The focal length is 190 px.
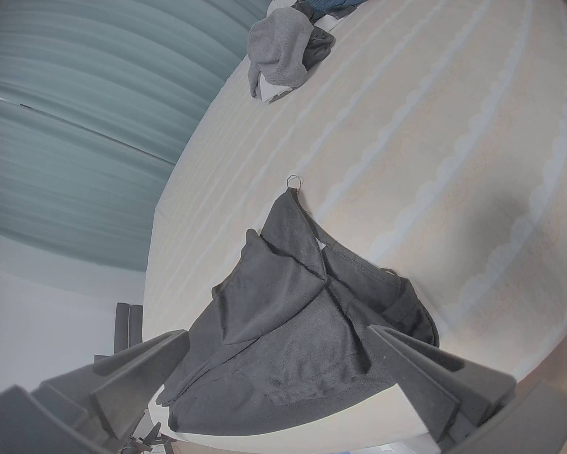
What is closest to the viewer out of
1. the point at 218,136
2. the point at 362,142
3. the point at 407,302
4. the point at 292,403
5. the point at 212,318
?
the point at 407,302

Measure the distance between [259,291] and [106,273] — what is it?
275.5 cm

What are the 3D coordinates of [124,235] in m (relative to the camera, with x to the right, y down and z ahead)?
(-1.765, 0.069, 1.694)

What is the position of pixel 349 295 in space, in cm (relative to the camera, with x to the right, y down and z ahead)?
(5.4, 5.5, 14.6)

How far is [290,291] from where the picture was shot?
181 mm

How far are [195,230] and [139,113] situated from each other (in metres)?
1.332

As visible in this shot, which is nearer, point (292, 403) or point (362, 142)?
point (292, 403)

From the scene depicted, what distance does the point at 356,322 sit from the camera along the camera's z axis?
0.131m

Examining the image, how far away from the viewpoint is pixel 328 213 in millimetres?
203

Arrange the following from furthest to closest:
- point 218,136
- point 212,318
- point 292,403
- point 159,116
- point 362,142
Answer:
point 159,116, point 218,136, point 212,318, point 362,142, point 292,403

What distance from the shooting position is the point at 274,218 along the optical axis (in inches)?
9.55

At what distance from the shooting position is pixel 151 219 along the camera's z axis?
1698mm

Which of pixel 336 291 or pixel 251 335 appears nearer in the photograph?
pixel 336 291

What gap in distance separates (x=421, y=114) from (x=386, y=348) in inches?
8.40

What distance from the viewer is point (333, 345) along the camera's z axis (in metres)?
0.135

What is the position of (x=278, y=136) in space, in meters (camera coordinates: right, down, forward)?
(-0.008, -0.163, 0.323)

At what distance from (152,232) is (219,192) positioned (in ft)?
3.490

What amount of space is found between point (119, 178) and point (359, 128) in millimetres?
1908

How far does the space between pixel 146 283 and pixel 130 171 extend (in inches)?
41.29

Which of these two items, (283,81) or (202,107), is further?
(202,107)

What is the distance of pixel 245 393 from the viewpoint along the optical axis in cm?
18.0

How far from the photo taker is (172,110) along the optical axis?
3.777 ft

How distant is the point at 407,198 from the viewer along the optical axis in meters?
0.149
